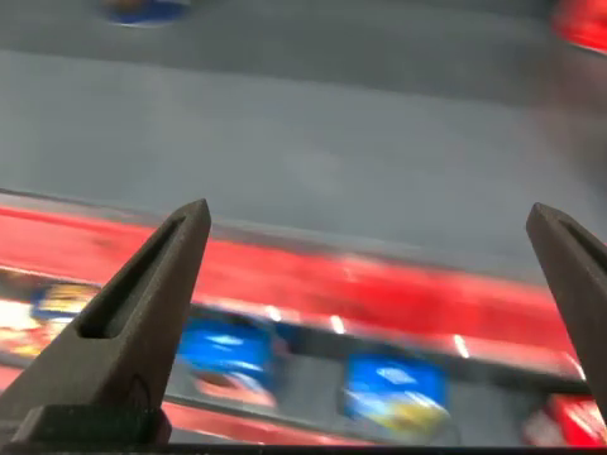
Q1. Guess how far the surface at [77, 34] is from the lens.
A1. It's 38.0 cm away.

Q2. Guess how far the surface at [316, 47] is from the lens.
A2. It's 34.0 cm away.

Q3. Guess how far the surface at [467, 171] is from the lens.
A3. It's 24.4 cm away.

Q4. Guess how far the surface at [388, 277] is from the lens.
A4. It's 21.1 cm away.

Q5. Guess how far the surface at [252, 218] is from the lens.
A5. It's 23.6 cm away.

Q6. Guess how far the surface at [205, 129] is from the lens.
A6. It's 28.5 cm away.

